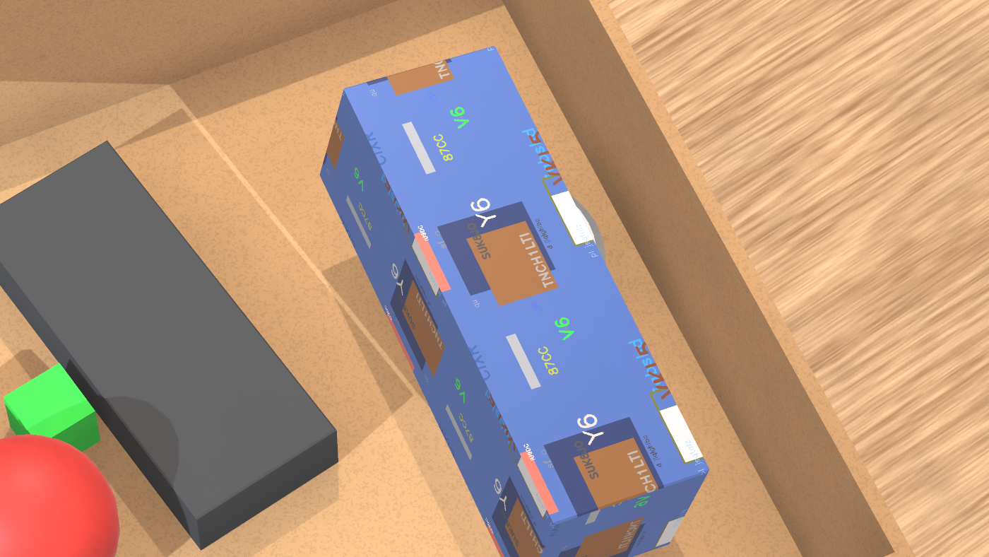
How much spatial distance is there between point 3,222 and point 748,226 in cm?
33.3

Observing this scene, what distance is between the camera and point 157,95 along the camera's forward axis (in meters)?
1.61

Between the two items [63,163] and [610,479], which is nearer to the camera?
[610,479]

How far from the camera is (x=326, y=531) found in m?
1.50

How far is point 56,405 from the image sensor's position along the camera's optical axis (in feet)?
4.91

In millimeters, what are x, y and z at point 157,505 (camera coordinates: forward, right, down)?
(1506, -145, 98)

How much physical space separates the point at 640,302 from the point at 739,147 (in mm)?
95

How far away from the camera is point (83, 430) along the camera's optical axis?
1.50m

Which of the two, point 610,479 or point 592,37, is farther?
point 592,37

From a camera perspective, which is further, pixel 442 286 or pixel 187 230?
pixel 187 230

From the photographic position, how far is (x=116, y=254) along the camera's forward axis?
152.9 cm

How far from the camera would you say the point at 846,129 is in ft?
5.27

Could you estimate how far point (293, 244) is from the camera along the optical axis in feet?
5.15

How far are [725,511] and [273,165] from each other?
26.3 cm

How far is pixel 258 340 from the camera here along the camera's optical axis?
1510 mm

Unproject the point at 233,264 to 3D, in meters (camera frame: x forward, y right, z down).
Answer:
(1.565, -0.117, -0.006)

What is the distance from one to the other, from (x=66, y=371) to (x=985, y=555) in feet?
1.34
